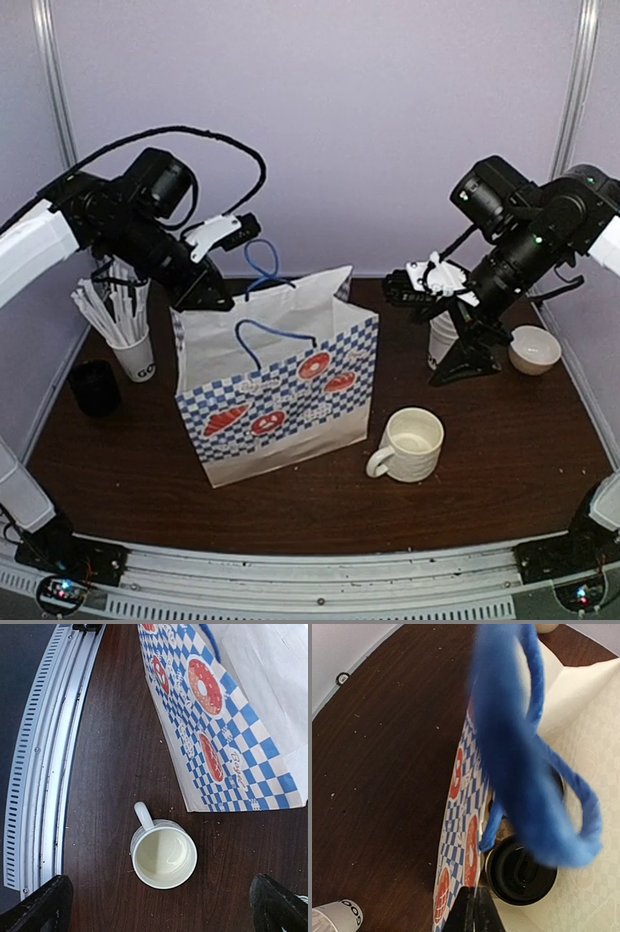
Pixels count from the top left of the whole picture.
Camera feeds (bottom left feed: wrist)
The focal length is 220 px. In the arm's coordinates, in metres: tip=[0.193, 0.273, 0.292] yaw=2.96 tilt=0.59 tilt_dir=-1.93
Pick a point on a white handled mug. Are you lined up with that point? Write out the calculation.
White handled mug: at (164, 857)
Going straight down, the gripper lands at: (144, 841)
Error right in the picture ≈ 0.037 m
Error up in the picture ≈ -0.039 m
Picture right, in the arm's axes = (cos(yaw), sin(yaw)) = (cos(2.96), sin(2.96)) = (-0.984, 0.181)
Picture up, in the arm's axes = (-sin(yaw), cos(yaw)) = (-0.181, -0.984)
Move = error right · picture right + error up · picture up = 0.037 · (-0.984, 0.181) + (-0.039) · (-0.181, -0.984) = (-0.029, 0.045) m
Target = tip + move = (0.193, 0.273) + (-0.029, 0.045) = (0.164, 0.318) m
Length of the move = √((-0.029)² + 0.045²) = 0.054 m
Lined up (within 0.02 m)? 0.054 ≥ 0.02, so no
